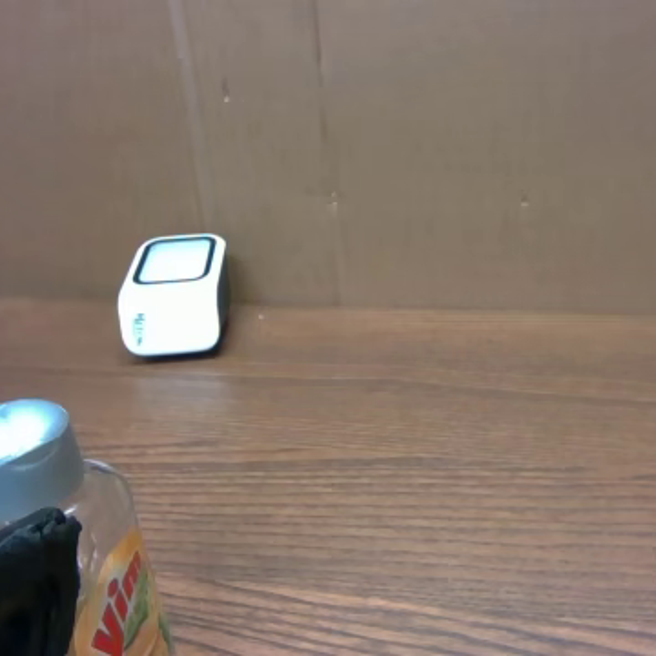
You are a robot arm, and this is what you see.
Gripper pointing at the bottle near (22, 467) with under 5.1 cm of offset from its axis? No.
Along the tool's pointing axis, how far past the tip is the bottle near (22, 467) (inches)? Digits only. 2.4
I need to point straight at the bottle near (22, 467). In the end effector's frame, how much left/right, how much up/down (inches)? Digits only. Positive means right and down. [-4.1, 1.4]
